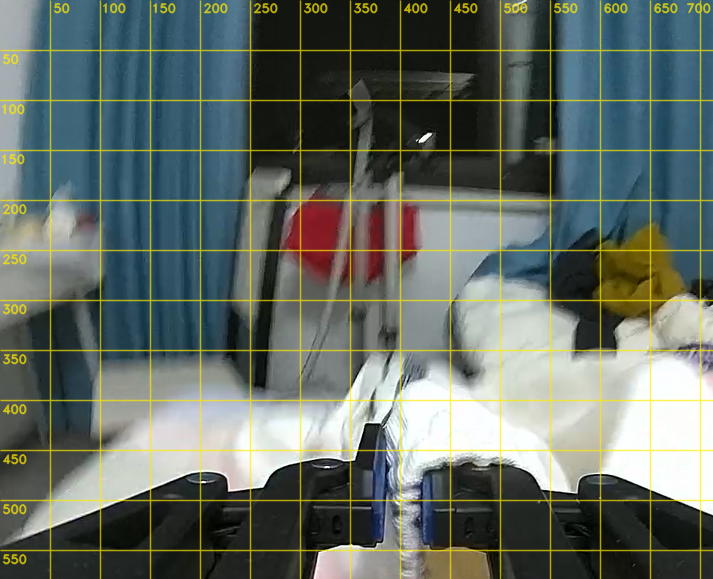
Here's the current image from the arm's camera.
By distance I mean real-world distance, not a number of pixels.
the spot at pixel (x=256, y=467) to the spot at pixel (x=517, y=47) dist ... 5.6 ft
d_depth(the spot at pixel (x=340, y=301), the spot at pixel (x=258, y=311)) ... 1.3 ft
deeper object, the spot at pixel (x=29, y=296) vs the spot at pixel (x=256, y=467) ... the spot at pixel (x=29, y=296)
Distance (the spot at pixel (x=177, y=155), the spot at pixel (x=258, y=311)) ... 2.4 ft
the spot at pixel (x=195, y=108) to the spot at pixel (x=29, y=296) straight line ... 2.6 ft
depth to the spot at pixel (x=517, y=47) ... 5.8 ft
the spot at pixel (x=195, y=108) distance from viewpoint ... 5.8 ft
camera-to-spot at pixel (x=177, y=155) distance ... 5.8 ft
